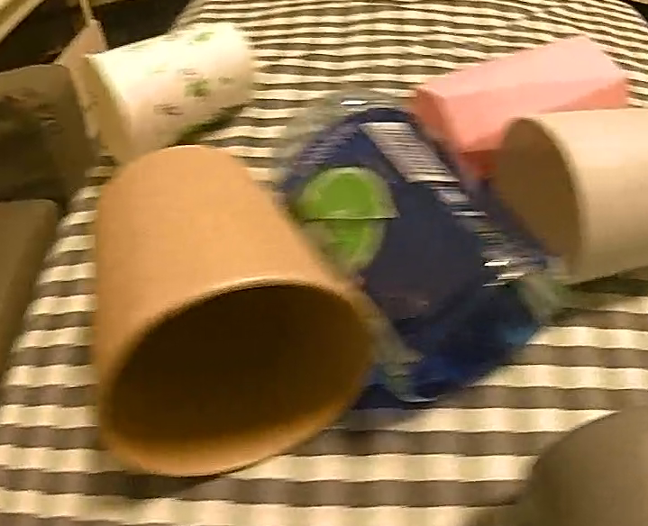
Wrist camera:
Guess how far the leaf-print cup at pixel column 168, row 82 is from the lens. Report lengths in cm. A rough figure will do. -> I'd estimate 26 cm.
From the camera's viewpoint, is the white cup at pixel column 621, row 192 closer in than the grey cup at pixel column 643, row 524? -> no
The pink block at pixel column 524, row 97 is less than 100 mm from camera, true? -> no
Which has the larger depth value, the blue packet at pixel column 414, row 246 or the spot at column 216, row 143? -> The spot at column 216, row 143 is further.
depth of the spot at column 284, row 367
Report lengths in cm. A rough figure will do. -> Close to 20 cm.
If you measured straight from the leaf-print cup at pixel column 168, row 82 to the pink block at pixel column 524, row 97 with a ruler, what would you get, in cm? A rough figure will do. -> approx 17 cm
